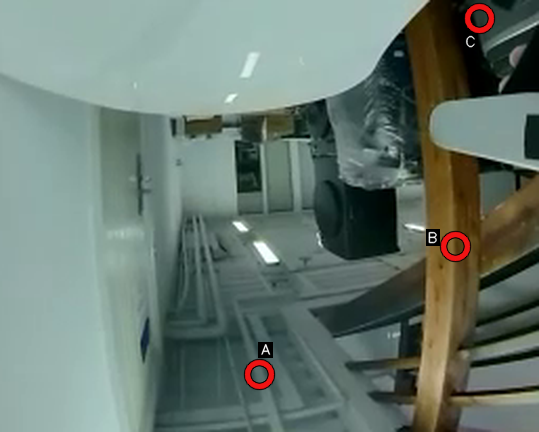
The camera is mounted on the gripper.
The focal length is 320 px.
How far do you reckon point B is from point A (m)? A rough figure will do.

1.4

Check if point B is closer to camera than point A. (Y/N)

Y

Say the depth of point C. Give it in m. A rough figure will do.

0.7

